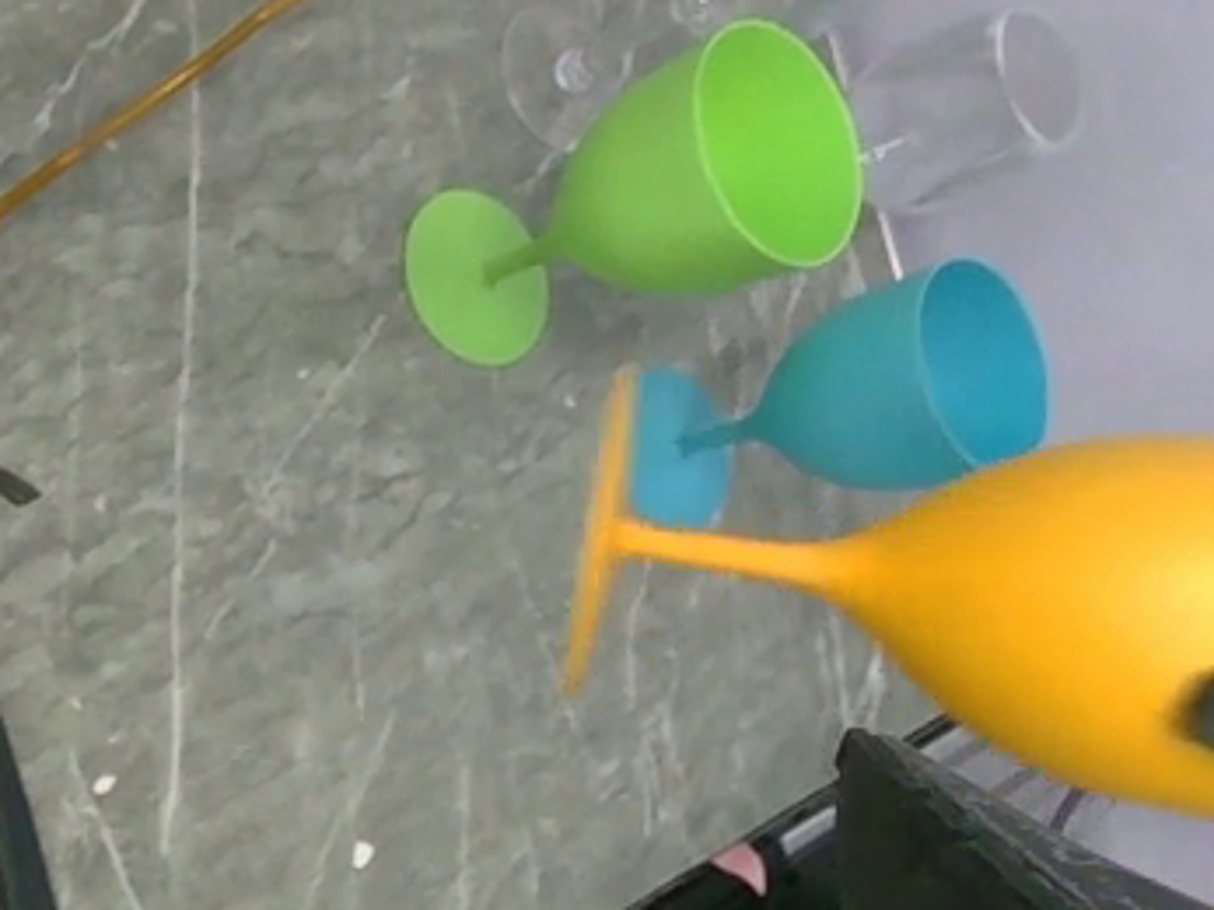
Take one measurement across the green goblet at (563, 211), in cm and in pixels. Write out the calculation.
True size ≈ 18.4 cm
Endpoints: (403, 263), (853, 120)
Size in the image = √((853 - 403)² + (263 - 120)²) = 472 px
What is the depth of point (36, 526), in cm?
50.5
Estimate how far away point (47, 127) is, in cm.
52.3
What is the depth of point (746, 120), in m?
0.546
